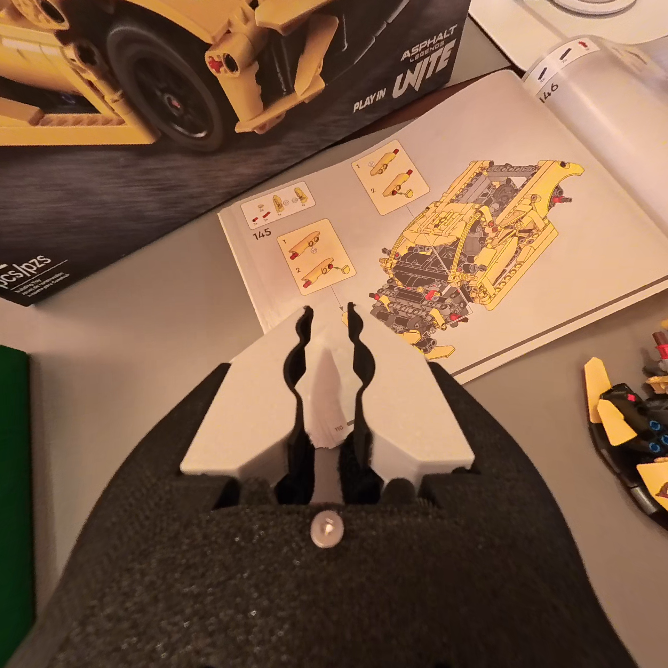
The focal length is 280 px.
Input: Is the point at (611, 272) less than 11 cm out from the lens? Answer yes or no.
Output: No
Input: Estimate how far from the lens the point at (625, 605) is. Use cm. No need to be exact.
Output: About 14 cm
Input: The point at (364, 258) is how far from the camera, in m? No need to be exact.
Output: About 0.20 m
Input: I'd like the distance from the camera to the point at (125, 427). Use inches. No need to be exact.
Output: About 7 in
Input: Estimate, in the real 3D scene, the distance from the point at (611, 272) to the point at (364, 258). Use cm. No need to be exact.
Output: About 15 cm
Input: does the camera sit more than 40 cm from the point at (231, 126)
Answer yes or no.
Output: No
